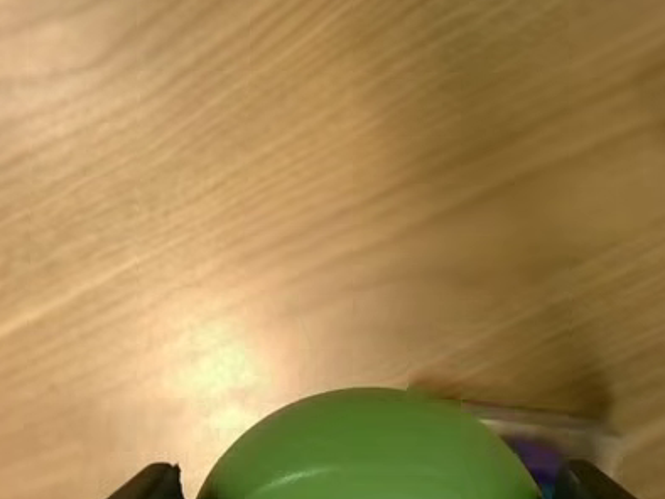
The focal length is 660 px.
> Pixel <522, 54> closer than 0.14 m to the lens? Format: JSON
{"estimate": false}
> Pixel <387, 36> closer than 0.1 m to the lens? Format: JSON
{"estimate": false}
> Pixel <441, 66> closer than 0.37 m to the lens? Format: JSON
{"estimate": true}
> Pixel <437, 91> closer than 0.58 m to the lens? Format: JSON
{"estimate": true}
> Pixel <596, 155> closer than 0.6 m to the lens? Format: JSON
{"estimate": true}
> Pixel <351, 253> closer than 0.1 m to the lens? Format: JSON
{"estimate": false}
